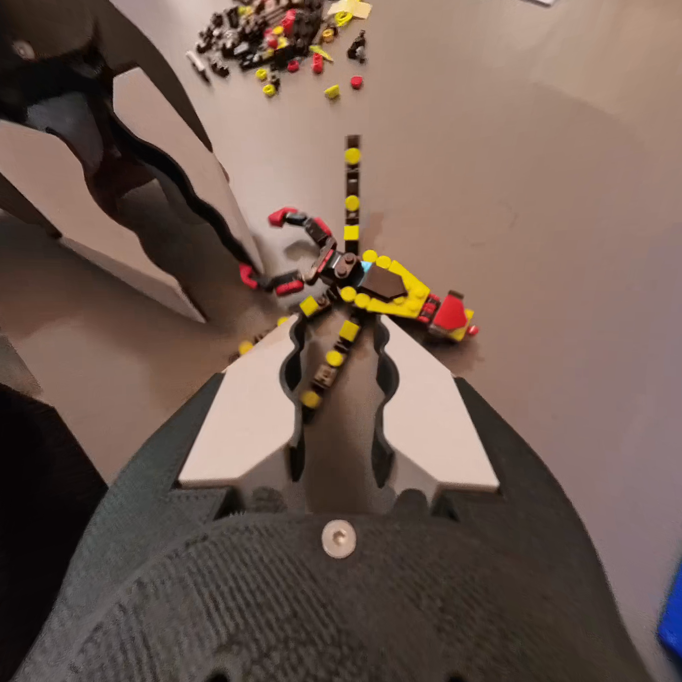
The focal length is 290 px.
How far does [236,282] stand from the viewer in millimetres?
179

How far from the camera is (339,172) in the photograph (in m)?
0.194

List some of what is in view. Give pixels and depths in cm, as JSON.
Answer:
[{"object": "grey table", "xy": [553, 184], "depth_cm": 17.4}]

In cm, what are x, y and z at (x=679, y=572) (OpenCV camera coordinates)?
(14.1, 9.6, 11.9)

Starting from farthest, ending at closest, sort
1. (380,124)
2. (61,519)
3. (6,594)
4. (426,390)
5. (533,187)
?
(380,124)
(533,187)
(61,519)
(6,594)
(426,390)

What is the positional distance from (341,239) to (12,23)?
0.494 feet

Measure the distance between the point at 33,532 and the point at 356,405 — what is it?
0.164m

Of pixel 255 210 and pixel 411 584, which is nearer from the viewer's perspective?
pixel 411 584

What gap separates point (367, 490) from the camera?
0.141m

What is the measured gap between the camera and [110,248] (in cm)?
12.3

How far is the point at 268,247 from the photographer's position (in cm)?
18.4

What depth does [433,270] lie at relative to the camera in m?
0.168

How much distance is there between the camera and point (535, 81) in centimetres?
19.6

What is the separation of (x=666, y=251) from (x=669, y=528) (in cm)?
13.9

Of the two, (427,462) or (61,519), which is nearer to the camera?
(427,462)

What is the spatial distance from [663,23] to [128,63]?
0.337 m

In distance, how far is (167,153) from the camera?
0.436 ft

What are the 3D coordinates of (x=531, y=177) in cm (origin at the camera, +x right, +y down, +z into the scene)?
(11.8, -10.1, 17.7)
